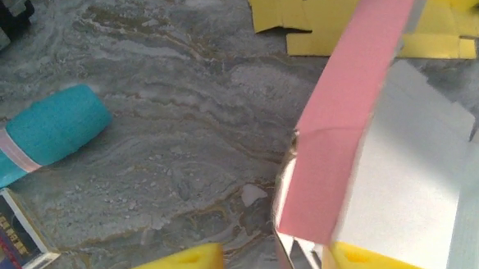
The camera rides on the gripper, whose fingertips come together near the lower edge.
how much to nudge the hand left or right for the teal roll located at 53,134
(in centimetres) Leave out the unit. Use signs: + is right. Answer: -15.4
how much to nudge the hand left or right for the small printed booklet located at 16,241
(in centimetres) Leave out the unit. Use signs: + is right. Answer: -17.0
After going 9 cm forward, am I still short of the teal roll located at 53,134? Answer: yes
How far forward, along the gripper's axis, is the small printed booklet located at 16,241 from the tips of the jaws, in centimetres? Leave out the unit. Answer: 9.2
